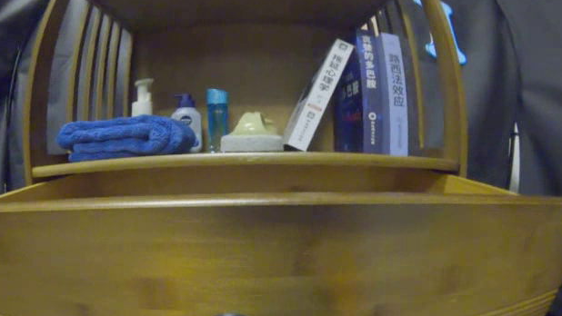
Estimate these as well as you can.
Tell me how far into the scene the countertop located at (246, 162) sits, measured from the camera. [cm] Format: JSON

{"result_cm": 29.9}

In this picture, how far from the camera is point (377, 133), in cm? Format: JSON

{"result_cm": 48.8}

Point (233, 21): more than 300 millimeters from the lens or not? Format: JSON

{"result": true}

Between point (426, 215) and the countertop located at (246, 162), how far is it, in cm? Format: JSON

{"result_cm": 20.3}

